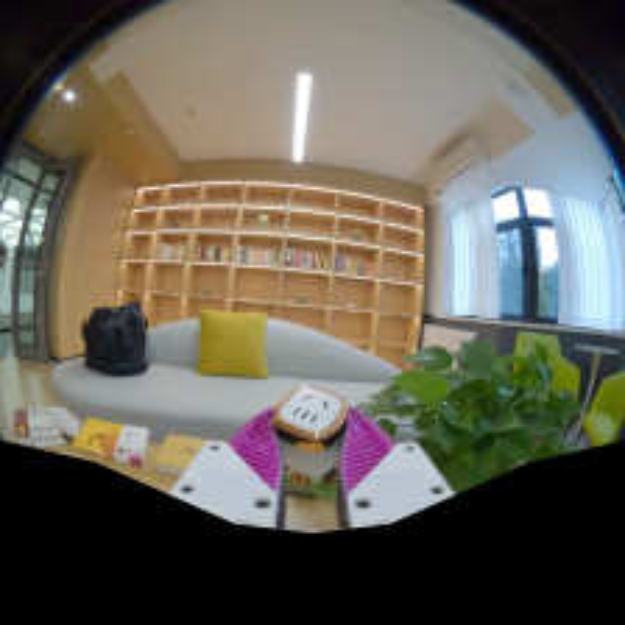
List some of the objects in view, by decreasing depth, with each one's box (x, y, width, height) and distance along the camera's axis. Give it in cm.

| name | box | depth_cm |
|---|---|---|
| wooden bookshelf | [117, 181, 307, 187] | 289.9 |
| white curtain | [449, 195, 50, 123] | 237.1 |
| white air conditioner | [435, 137, 53, 53] | 159.9 |
| yellow pillow | [198, 310, 73, 69] | 126.3 |
| black bag | [81, 301, 67, 76] | 82.3 |
| grey sofa | [53, 318, 346, 126] | 80.8 |
| yellow book | [156, 435, 50, 39] | 41.1 |
| white book | [114, 424, 34, 42] | 37.5 |

